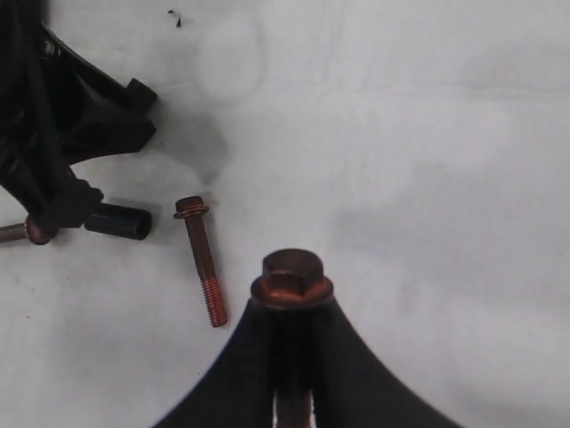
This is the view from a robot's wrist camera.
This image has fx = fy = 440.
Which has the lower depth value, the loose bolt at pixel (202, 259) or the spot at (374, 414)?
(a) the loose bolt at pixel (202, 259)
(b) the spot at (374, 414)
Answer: (b)
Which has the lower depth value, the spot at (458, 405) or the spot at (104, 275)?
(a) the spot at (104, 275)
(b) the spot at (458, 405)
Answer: (b)
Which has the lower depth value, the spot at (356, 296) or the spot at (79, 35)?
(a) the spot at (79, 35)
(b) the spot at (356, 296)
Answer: (b)
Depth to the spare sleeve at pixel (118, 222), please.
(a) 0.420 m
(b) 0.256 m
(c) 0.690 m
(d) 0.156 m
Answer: (b)
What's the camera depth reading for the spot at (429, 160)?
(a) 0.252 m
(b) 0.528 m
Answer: (a)
